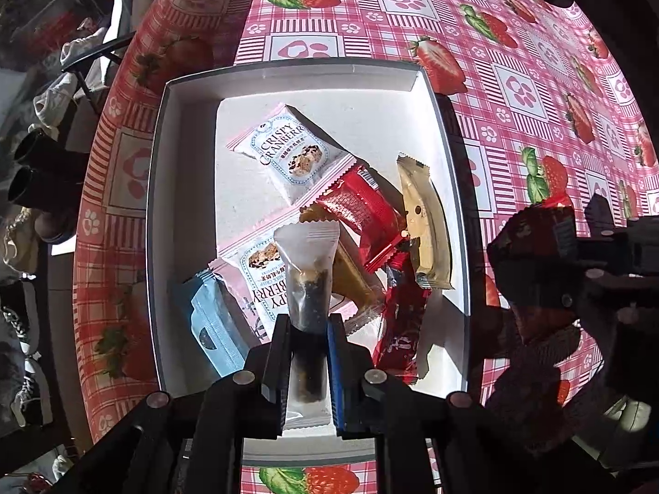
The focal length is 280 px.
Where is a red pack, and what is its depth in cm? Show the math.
Pixel: (357, 209)
Edge pixels: (337, 180), (392, 254)
Apparent size = √((392 - 337)² + (254 - 180)²) = 92 px
Actual size ≈ 6.2 cm
Distance from the camera = focal length × actual size / apparent size = 280 × 6.2 / 92 = 18.9 cm
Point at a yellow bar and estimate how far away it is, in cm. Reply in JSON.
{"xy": [424, 232], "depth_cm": 17.1}
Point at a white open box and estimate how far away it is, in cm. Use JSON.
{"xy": [295, 71], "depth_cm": 18.9}
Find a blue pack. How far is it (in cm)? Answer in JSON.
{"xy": [215, 329], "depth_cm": 17.8}
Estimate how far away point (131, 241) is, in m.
0.187
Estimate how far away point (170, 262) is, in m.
0.190
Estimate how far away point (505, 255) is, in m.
0.095
